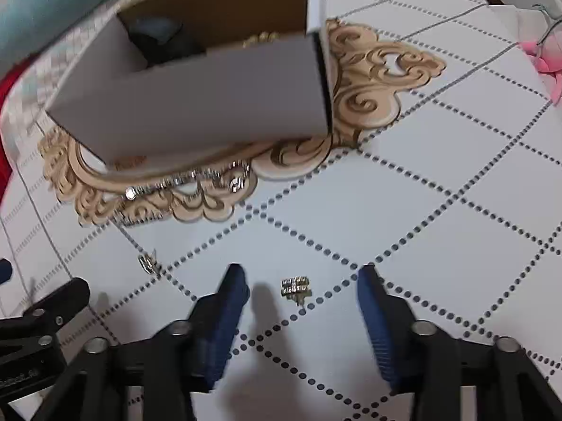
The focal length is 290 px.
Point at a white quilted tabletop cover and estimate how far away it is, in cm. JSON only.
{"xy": [465, 199], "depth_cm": 13.7}
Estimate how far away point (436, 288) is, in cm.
12.2
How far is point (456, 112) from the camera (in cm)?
15.9
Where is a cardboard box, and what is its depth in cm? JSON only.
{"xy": [233, 94], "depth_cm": 13.5}
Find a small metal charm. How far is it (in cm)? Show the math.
Position in the image: (296, 289)
Edge pixels: (281, 295), (310, 289)
Apparent size = √((310 - 281)² + (295 - 289)²) = 30 px
Actual size ≈ 1.4 cm
Distance = focal length × actual size / apparent size = 290 × 1.4 / 30 = 13.5 cm
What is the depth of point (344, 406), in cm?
10.7
